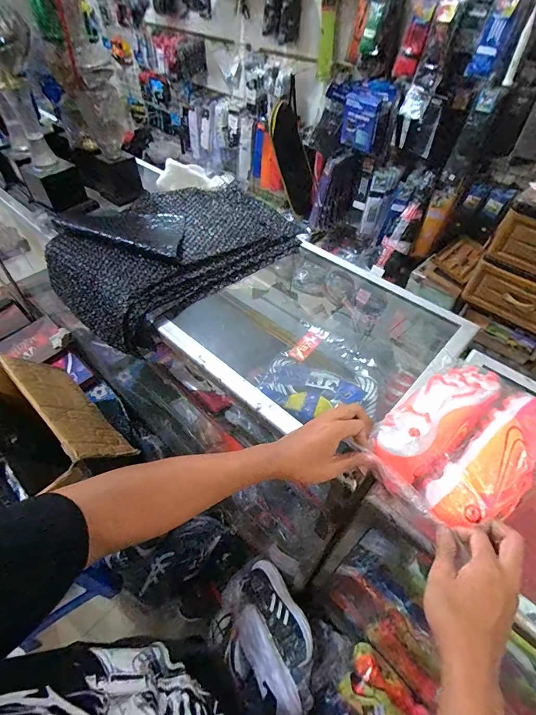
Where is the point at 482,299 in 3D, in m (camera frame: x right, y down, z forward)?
(0.933, -0.252, 1.549)

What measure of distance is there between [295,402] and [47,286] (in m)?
1.973

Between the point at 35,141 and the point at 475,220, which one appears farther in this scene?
the point at 475,220

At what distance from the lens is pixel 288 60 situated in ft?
6.705

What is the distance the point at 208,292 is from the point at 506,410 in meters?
0.561

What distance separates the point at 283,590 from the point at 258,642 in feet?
0.474

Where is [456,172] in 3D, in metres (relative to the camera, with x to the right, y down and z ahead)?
(0.887, -0.869, 1.676)

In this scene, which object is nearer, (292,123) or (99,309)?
(99,309)

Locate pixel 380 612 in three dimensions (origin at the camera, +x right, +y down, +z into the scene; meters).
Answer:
(0.332, 0.751, 1.049)

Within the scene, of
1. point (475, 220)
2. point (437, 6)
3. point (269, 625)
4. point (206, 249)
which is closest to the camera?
point (206, 249)

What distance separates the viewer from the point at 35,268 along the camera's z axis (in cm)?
219.0

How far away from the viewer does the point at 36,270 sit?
2.202 metres

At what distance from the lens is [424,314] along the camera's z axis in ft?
7.438

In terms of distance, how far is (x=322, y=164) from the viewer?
2042mm

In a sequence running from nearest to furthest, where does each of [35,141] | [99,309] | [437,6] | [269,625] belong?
[99,309], [35,141], [269,625], [437,6]

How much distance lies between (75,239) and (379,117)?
162.3 centimetres

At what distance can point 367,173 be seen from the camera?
2.002 metres

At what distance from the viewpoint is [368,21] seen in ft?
5.393

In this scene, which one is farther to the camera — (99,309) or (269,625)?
(269,625)

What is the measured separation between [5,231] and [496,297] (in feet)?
9.298

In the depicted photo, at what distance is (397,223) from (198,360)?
1597 mm

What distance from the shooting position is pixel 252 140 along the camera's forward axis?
241.7 centimetres

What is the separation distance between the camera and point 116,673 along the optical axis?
318 mm
